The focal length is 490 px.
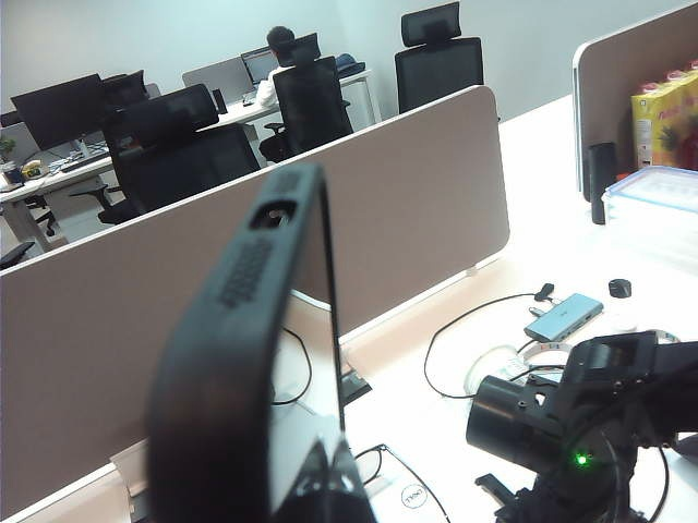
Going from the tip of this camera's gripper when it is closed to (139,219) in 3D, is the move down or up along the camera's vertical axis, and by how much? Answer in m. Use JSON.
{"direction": "up", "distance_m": 0.095}

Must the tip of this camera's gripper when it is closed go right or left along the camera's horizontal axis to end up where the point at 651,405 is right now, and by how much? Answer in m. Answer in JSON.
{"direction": "right", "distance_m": 0.184}

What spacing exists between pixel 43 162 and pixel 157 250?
3705 mm

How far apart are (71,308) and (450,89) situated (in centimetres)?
231.6

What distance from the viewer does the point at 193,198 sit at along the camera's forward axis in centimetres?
69.0

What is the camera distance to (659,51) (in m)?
1.006

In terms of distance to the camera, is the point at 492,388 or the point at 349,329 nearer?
the point at 492,388

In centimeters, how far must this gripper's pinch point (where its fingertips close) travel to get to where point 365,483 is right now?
57.2

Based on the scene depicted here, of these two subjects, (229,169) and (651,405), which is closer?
(651,405)

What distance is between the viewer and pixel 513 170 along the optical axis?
4.659 ft

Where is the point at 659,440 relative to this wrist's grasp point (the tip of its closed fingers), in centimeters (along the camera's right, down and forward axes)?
(19.4, 7.2, 21.0)

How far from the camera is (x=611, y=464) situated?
13.06 inches

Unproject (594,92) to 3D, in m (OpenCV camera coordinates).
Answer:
(0.459, -0.331, 0.966)

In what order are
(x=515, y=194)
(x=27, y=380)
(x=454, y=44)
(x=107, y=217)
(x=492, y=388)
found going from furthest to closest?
(x=107, y=217) → (x=454, y=44) → (x=515, y=194) → (x=27, y=380) → (x=492, y=388)

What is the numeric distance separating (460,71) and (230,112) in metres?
1.963

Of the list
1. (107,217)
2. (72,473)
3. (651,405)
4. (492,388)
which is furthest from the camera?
(107,217)

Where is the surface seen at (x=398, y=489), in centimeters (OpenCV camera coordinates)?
(4.8, 27.2, 59.5)

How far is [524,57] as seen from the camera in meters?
3.072

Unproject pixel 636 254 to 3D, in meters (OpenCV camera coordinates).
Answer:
(0.504, -0.015, 0.903)

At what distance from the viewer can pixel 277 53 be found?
3432 millimetres

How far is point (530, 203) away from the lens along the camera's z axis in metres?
1.206

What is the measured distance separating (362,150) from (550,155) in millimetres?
874

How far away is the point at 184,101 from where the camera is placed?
2.030 metres

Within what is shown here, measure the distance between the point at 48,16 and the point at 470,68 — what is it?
11.054 feet

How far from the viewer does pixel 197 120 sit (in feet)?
6.784

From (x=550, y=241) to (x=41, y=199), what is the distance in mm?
3719

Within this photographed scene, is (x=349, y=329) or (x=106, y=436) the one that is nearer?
(x=106, y=436)
